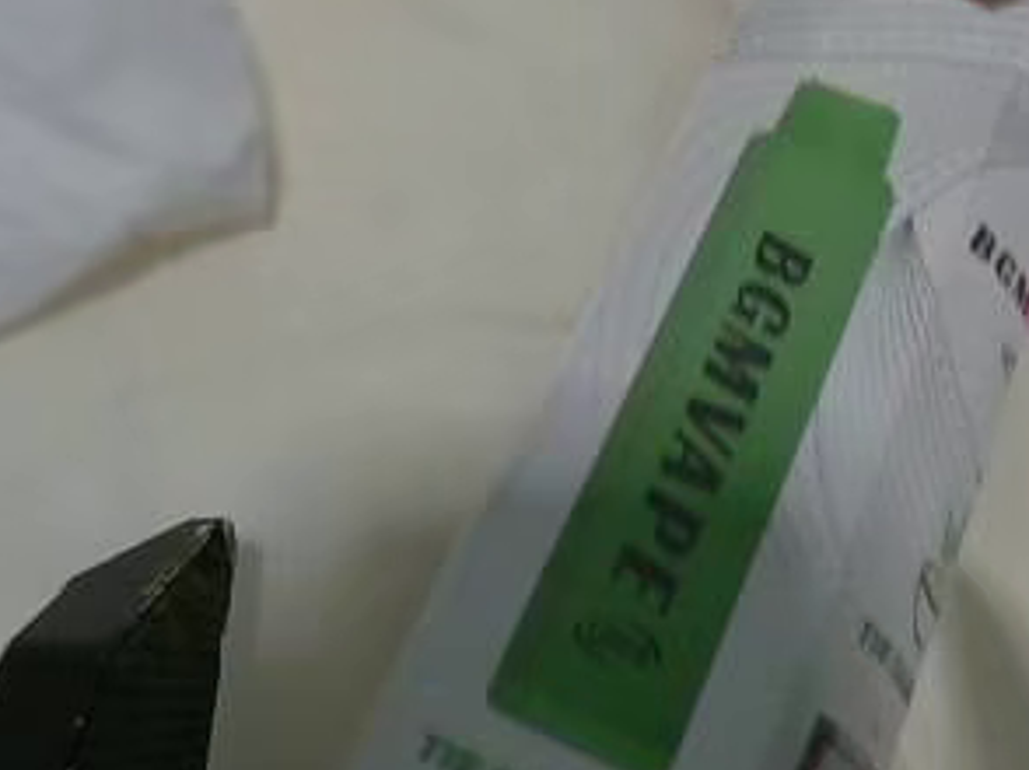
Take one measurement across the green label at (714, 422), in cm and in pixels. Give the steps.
Actual size ~ 1.5 cm
Opposite edges: (630, 386), (791, 455)
Size in pixels = sqrt((791 - 630)**2 + (455 - 386)**2) = 175 px
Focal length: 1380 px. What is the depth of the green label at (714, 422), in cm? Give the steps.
Depth = focal length * actual size / size in pixels = 1380 * 1.5 / 175 = 11.8 cm
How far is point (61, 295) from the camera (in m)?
0.13
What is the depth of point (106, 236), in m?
0.13
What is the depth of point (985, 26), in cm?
14.6
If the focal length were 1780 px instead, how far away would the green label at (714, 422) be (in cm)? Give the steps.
Depth = focal length * actual size / size in pixels = 1780 * 1.5 / 175 = 15.3 cm
